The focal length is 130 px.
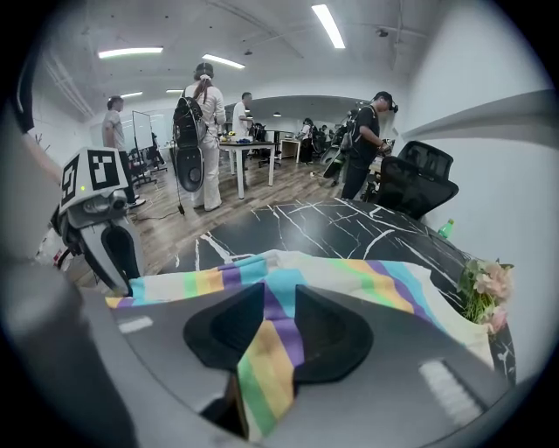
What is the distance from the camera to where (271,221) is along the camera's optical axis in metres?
0.28

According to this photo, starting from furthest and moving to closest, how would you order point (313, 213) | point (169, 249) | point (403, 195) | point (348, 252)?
point (169, 249)
point (403, 195)
point (313, 213)
point (348, 252)

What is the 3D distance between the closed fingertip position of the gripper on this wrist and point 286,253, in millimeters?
66

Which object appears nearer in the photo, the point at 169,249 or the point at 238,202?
the point at 169,249

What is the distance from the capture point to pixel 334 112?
335.9cm

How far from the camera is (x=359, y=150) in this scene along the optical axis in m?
1.23

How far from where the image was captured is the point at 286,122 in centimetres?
420.1

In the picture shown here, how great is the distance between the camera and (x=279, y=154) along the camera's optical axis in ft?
12.98

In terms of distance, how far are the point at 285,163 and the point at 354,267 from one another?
169.24 inches

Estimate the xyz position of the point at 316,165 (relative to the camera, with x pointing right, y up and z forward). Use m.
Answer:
(1.153, 1.840, 4.239)

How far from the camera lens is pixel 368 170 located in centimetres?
131.2

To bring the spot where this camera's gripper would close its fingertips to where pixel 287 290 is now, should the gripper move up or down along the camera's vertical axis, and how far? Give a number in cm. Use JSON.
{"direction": "down", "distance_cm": 2.1}

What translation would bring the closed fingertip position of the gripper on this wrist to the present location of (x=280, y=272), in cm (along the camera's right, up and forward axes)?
(0.5, -0.5, 3.2)

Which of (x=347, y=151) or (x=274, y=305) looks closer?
(x=274, y=305)

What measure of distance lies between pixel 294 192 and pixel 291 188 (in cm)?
14.8

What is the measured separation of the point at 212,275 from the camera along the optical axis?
0.15 meters

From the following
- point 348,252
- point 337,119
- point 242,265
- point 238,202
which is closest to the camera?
point 242,265

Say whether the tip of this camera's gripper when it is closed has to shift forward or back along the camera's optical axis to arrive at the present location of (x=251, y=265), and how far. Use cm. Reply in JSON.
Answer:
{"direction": "forward", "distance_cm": 5.7}

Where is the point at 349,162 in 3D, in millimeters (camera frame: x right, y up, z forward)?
(799, 685, 1403)

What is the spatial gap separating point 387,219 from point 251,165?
3681 mm

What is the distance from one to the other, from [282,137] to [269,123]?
1.06 m

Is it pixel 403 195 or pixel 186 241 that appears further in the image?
pixel 186 241

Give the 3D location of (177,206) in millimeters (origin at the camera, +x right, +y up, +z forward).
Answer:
(-1483, 180, 1566)

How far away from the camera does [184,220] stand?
4.454 ft

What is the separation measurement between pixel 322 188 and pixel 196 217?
220.4 centimetres

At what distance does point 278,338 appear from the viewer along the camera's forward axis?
105 mm

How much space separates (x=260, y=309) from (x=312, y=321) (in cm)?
4.2
